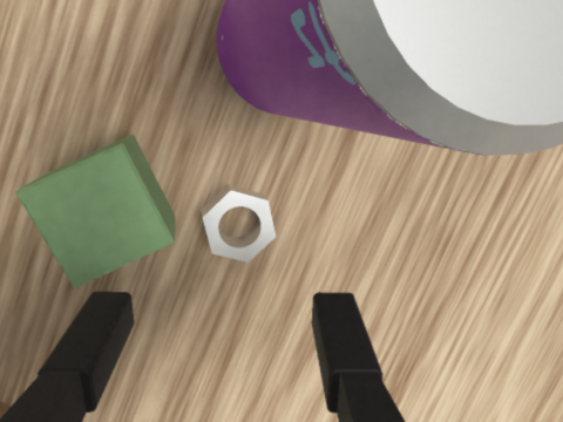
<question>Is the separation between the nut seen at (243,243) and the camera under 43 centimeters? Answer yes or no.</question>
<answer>Yes</answer>
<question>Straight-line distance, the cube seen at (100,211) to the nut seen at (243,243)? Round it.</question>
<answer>The distance is about 6 centimeters.</answer>
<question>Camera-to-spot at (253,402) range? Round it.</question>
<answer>Its depth is about 21 centimeters.</answer>
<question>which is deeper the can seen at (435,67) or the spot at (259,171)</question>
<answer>The more distant is the spot at (259,171).</answer>
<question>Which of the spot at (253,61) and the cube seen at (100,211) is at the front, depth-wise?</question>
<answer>The spot at (253,61), by the look of it.</answer>
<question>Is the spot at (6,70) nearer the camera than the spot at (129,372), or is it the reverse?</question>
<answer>The spot at (6,70), I think.</answer>
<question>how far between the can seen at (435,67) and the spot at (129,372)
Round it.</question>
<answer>Estimated: 19 centimeters.</answer>
